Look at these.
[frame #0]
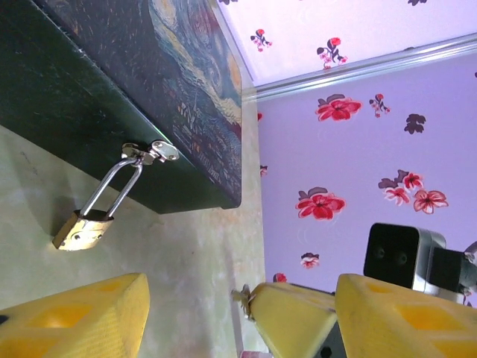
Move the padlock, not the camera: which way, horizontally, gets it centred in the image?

Right

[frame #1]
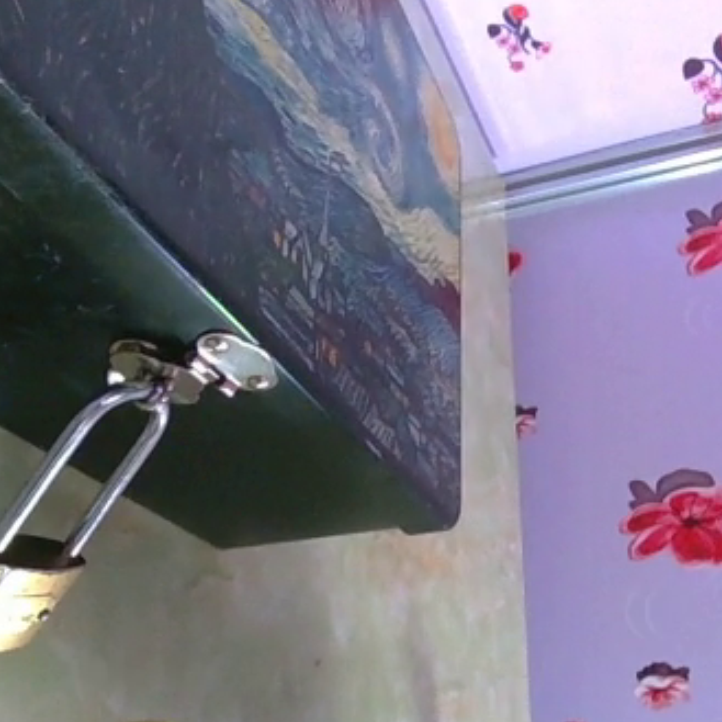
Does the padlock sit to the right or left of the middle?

Left

